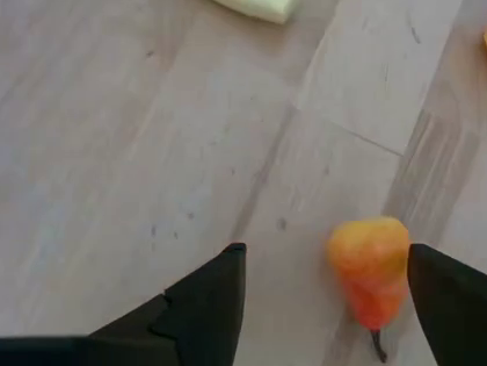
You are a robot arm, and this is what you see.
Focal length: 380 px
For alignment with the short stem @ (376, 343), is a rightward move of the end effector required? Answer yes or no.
yes

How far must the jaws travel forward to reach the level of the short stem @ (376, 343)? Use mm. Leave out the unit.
11

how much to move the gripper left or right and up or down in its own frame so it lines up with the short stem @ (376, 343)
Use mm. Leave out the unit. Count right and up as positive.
(21, -41)

